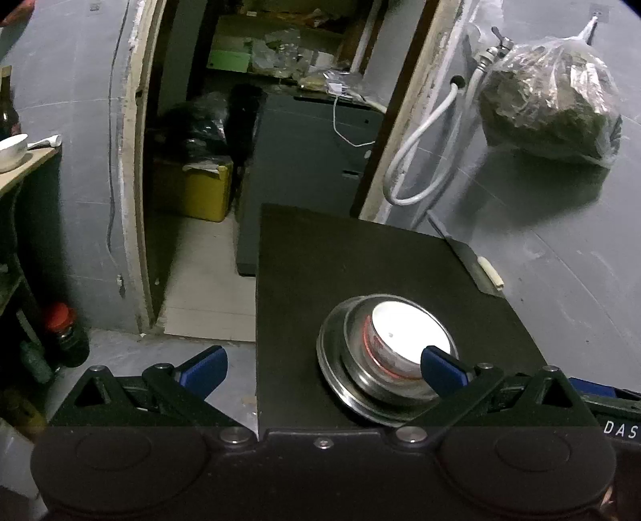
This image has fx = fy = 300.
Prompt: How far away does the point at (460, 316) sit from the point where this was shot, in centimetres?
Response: Around 44.6cm

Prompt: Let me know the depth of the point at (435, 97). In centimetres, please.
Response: Around 66.3cm

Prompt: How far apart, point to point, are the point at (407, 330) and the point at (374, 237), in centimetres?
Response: Around 30.5cm

